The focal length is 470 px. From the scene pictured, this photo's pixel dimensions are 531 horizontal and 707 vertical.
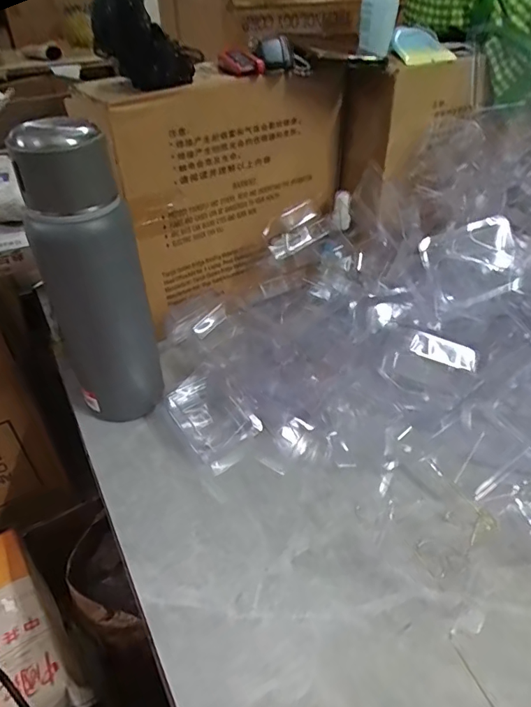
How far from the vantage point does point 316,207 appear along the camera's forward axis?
2.008 feet

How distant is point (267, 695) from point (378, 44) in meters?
0.620

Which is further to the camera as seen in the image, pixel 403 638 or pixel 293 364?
pixel 293 364

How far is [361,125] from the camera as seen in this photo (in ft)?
1.790

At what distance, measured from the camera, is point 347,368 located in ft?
1.549

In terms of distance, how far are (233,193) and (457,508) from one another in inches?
15.65

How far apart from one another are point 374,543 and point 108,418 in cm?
28.7

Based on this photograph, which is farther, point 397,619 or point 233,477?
point 233,477

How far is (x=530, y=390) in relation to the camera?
17.70 inches

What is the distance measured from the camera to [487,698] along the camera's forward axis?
0.981 ft

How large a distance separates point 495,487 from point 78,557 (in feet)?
1.852

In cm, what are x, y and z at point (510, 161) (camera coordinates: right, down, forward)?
(26.6, -20.9, 51.1)

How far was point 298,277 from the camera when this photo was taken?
58.1 centimetres

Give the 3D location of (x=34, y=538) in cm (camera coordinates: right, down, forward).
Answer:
(-38.4, 30.8, 77.2)

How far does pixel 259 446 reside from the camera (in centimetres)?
45.4

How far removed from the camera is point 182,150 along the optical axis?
472mm

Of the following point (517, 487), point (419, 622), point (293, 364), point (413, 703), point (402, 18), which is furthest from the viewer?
point (402, 18)

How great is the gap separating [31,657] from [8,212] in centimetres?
52.6

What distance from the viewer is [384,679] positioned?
1.014ft

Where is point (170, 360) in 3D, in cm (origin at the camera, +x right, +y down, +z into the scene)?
(-11.8, 0.9, 57.8)

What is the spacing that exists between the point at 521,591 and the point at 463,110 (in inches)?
19.56

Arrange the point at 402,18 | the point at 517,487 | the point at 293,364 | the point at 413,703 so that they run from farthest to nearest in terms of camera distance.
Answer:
1. the point at 402,18
2. the point at 293,364
3. the point at 517,487
4. the point at 413,703
